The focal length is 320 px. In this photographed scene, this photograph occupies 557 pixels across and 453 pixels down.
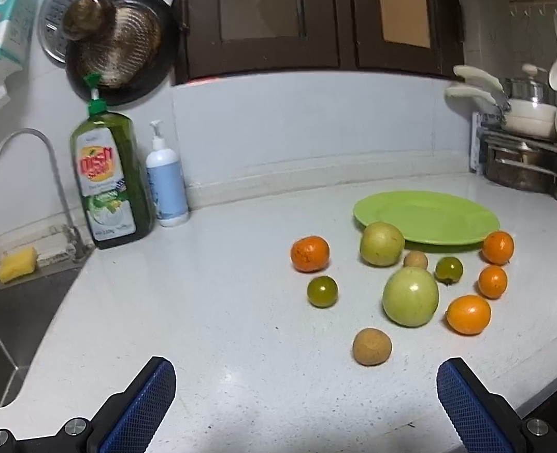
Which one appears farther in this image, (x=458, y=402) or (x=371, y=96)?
(x=371, y=96)

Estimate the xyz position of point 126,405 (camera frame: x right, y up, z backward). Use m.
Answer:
(-0.046, -0.049, -0.074)

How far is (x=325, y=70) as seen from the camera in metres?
0.609

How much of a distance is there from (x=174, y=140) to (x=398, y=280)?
1.644 ft

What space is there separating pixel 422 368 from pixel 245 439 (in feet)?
0.436

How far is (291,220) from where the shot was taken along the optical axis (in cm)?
50.1

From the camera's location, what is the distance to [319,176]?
0.662 m

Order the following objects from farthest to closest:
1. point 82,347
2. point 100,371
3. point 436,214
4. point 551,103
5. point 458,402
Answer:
point 551,103
point 436,214
point 82,347
point 100,371
point 458,402

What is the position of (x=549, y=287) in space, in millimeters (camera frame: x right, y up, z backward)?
(298, -56, -253)

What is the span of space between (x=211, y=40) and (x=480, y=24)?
698 mm

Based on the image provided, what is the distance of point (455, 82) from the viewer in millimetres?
679

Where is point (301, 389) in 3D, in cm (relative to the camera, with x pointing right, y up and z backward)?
(1.4, -11.1, -19.7)

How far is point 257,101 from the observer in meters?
0.597

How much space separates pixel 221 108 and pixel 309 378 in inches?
20.66

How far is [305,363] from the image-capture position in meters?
0.219

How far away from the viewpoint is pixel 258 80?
1.911 feet

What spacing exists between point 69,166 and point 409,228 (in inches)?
24.42

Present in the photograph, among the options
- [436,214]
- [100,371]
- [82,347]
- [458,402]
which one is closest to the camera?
[458,402]

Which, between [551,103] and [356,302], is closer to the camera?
[356,302]

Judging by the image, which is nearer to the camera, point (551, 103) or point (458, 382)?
point (458, 382)

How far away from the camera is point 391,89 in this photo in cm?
64.6

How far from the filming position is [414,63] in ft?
2.290

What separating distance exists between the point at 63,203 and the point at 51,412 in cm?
40.7
